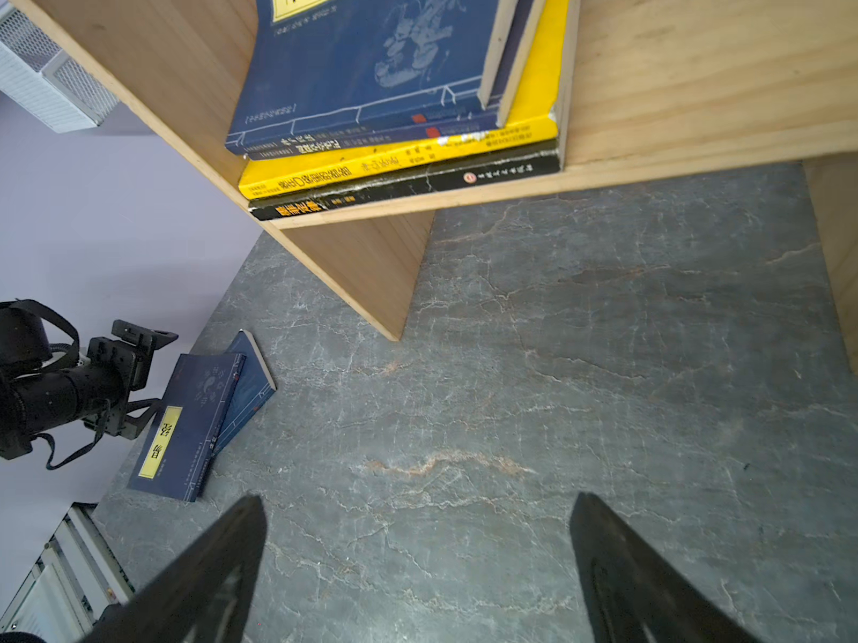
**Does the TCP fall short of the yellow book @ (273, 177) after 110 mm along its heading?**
yep

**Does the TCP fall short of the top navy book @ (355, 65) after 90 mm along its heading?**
yep

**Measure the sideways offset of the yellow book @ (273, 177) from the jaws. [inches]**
3.6 left

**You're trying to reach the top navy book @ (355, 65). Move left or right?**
left

